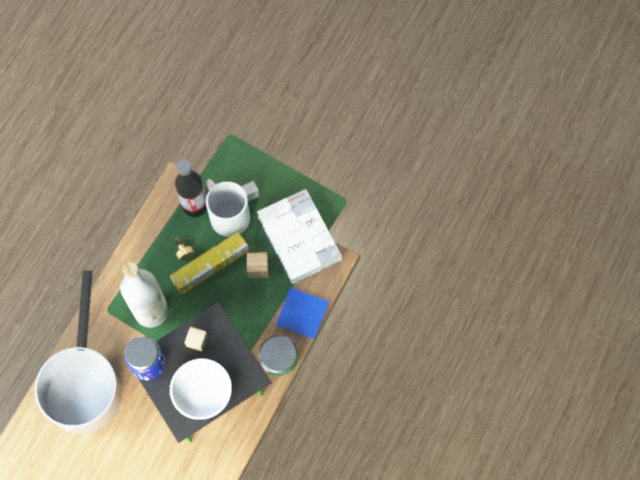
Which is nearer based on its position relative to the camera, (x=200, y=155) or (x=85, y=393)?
(x=85, y=393)

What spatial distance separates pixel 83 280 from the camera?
2.444 metres

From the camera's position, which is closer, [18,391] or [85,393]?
[85,393]

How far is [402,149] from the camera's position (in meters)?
3.703

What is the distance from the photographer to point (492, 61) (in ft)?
12.497

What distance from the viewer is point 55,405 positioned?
247.1 centimetres

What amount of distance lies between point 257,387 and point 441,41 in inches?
73.44

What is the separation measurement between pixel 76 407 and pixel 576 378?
1.635 m

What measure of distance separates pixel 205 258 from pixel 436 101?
1.466 metres

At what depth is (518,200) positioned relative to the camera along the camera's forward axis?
3.643 meters

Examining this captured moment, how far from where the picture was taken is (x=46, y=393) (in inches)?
97.22

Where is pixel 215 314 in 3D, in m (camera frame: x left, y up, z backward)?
(0.219, -0.156, -2.388)

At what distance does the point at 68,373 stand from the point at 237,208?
20.85 inches

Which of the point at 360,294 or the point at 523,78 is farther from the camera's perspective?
the point at 523,78

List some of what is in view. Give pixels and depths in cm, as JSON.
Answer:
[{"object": "jar", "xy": [144, 358], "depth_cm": 225.8}, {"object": "block", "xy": [196, 339], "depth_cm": 233.4}]

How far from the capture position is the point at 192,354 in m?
2.359

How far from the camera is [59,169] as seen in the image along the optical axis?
368.1 centimetres

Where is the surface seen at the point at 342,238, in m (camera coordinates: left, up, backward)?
(-0.071, 0.005, -3.601)
